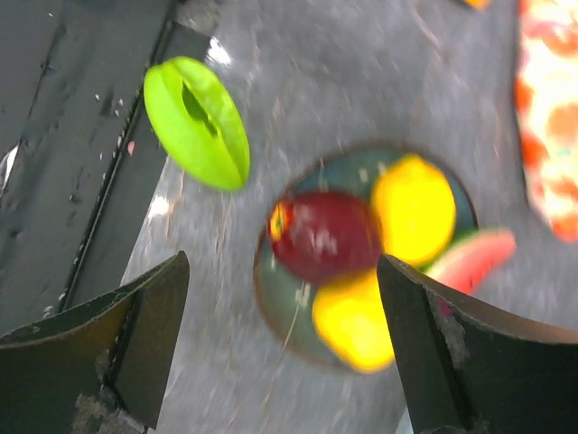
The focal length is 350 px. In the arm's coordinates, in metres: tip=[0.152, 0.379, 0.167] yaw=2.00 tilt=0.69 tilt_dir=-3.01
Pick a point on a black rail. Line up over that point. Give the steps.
Black rail: at (80, 136)
Spot straight below the gripper: (239, 204)
Error right in the image ~ -0.116 m
Error up in the image ~ 0.056 m
Image right, in the arm's axes = (cos(yaw), sin(yaw)) = (cos(2.00), sin(2.00)) = (-0.416, 0.909)
Image up, in the arm's axes = (-sin(yaw), cos(yaw)) = (-0.909, -0.416)
Move = error right * image right + error up * image up = -0.116 * (-0.416, 0.909) + 0.056 * (-0.909, -0.416) = (-0.003, -0.129) m
Target = tip + move = (0.152, 0.379) + (-0.003, -0.129) = (0.149, 0.250) m
Length of the move = sqrt((-0.003)**2 + (-0.129)**2) = 0.129 m
Already lined up (within 0.02 m)? 0.129 >= 0.02, so no
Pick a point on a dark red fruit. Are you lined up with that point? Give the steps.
Dark red fruit: at (325, 235)
Spot straight below the gripper: (239, 204)
Error right in the image ~ 0.047 m
Error up in the image ~ -0.010 m
Image right, in the arm's axes = (cos(yaw), sin(yaw)) = (cos(2.00), sin(2.00)) = (-0.416, 0.909)
Image up, in the arm's axes = (-sin(yaw), cos(yaw)) = (-0.909, -0.416)
Move = error right * image right + error up * image up = 0.047 * (-0.416, 0.909) + (-0.010) * (-0.909, -0.416) = (-0.010, 0.047) m
Target = tip + move = (0.152, 0.379) + (-0.010, 0.047) = (0.142, 0.426) m
Length of the move = sqrt((-0.010)**2 + 0.047**2) = 0.048 m
Lined up (within 0.02 m)? 0.048 >= 0.02, so no
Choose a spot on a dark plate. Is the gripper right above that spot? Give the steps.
Dark plate: at (270, 295)
Spot straight below the gripper: (239, 204)
Error right in the image ~ 0.022 m
Error up in the image ~ -0.077 m
Image right, in the arm's axes = (cos(yaw), sin(yaw)) = (cos(2.00), sin(2.00)) = (-0.416, 0.909)
Image up, in the arm's axes = (-sin(yaw), cos(yaw)) = (-0.909, -0.416)
Move = error right * image right + error up * image up = 0.022 * (-0.416, 0.909) + (-0.077) * (-0.909, -0.416) = (0.061, 0.052) m
Target = tip + move = (0.152, 0.379) + (0.061, 0.052) = (0.213, 0.431) m
Length of the move = sqrt(0.061**2 + 0.052**2) = 0.080 m
Lined up (within 0.02 m)? 0.080 >= 0.02, so no
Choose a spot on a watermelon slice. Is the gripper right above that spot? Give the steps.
Watermelon slice: at (470, 259)
Spot straight below the gripper: (239, 204)
Error right in the image ~ 0.188 m
Error up in the image ~ -0.045 m
Image right, in the arm's axes = (cos(yaw), sin(yaw)) = (cos(2.00), sin(2.00)) = (-0.416, 0.909)
Image up, in the arm's axes = (-sin(yaw), cos(yaw)) = (-0.909, -0.416)
Move = error right * image right + error up * image up = 0.188 * (-0.416, 0.909) + (-0.045) * (-0.909, -0.416) = (-0.037, 0.190) m
Target = tip + move = (0.152, 0.379) + (-0.037, 0.190) = (0.115, 0.569) m
Length of the move = sqrt((-0.037)**2 + 0.190**2) = 0.194 m
Lined up (within 0.02 m)? 0.194 >= 0.02, so no
